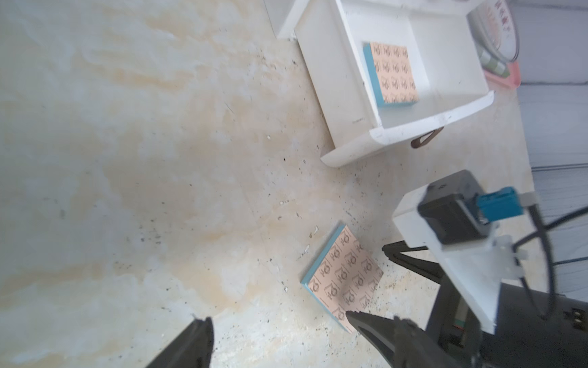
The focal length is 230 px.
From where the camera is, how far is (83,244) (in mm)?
154

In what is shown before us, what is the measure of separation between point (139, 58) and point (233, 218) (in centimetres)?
14.6

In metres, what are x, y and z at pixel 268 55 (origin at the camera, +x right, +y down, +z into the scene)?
(-0.027, -0.128, 0.251)

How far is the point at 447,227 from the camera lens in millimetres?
132

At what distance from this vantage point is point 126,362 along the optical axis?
152 mm

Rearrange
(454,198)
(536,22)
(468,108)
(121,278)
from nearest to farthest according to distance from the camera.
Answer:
(454,198) → (121,278) → (468,108) → (536,22)

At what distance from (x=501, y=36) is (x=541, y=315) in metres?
0.617

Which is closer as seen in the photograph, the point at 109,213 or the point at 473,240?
the point at 473,240

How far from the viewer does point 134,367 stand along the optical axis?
0.154m

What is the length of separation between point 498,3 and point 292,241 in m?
0.675

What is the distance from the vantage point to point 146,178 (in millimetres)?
178

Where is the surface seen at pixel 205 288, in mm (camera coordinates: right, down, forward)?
(-72, 81, 183)

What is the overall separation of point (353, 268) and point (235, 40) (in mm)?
253

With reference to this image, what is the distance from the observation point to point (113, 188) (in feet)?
0.549

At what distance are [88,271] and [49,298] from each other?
23 millimetres

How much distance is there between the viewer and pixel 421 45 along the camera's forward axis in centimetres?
37.0

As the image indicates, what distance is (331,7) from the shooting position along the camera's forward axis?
201 mm

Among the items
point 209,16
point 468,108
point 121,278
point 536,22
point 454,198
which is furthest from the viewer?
point 536,22

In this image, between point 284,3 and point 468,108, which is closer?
point 284,3

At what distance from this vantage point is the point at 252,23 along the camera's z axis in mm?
249

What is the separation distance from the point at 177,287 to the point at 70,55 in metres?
0.178

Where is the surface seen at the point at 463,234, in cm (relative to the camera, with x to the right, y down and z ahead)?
(9.8, 2.8, 13.1)

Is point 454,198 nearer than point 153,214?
Yes
